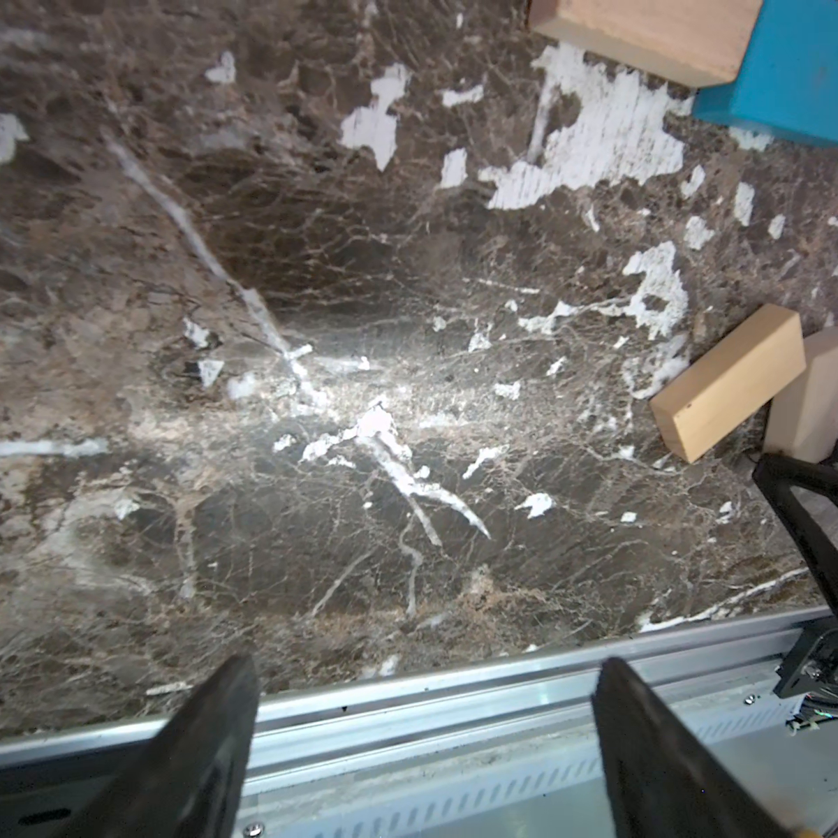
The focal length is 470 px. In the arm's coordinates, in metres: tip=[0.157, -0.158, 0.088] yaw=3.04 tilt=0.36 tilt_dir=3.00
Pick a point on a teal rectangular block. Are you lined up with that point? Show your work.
Teal rectangular block: pixel (823, 54)
Spot straight below the gripper: (344, 471)
Error right in the picture ≈ 0.143 m
Error up in the picture ≈ 0.112 m
Picture right, in the arm's axes = (cos(yaw), sin(yaw)) = (cos(3.04), sin(3.04)) = (-0.995, 0.101)
Picture up, in the arm's axes = (-sin(yaw), cos(yaw)) = (-0.101, -0.995)
Move = error right * picture right + error up * picture up = 0.143 * (-0.995, 0.101) + 0.112 * (-0.101, -0.995) = (-0.154, -0.097) m
Goal = tip + move = (0.157, -0.158) + (-0.154, -0.097) = (0.003, -0.255) m
Length of the move = sqrt((-0.154)^2 + (-0.097)^2) = 0.182 m
Lined up (within 0.02 m)? 0.182 >= 0.02, so no
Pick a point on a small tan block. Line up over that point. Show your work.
Small tan block: pixel (748, 368)
Spot straight below the gripper: (344, 471)
Error right in the picture ≈ 0.156 m
Error up in the picture ≈ 0.020 m
Picture right, in the arm's axes = (cos(yaw), sin(yaw)) = (cos(3.04), sin(3.04)) = (-0.995, 0.101)
Picture up, in the arm's axes = (-sin(yaw), cos(yaw)) = (-0.101, -0.995)
Move = error right * picture right + error up * picture up = 0.156 * (-0.995, 0.101) + 0.020 * (-0.101, -0.995) = (-0.157, -0.004) m
Goal = tip + move = (0.157, -0.158) + (-0.157, -0.004) = (0.000, -0.162) m
Length of the move = sqrt((-0.157)^2 + (-0.004)^2) = 0.157 m
Lined up before the move (within 0.02 m)? 0.157 >= 0.02, so no
